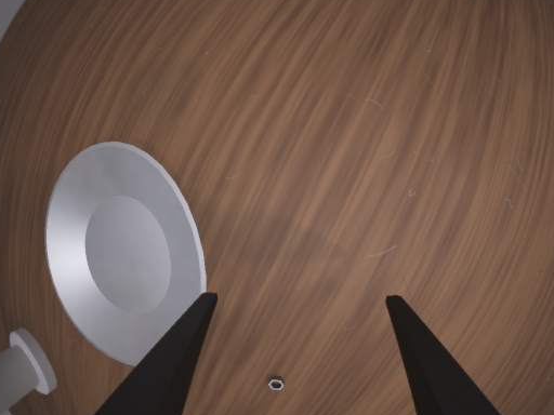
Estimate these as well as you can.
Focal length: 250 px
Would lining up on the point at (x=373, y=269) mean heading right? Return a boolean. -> True
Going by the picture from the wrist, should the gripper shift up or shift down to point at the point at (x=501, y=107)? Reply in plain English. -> Seen from the hand camera, aiming at the point at (x=501, y=107) calls for a shift up.
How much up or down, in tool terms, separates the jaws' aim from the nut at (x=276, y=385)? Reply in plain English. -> Looking through the wrist camera, the vertical separation between the gripper's forward line and the nut at (x=276, y=385) is 0.087 meters down.
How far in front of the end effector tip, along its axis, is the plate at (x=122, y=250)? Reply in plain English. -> The approach depth from the fingertips to the plate at (x=122, y=250) is about 0.034 meters.
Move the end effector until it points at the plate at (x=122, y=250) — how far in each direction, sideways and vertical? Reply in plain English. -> To face the plate at (x=122, y=250) head-on, the hand should translate 0.122 meters left and 0.001 meters up.
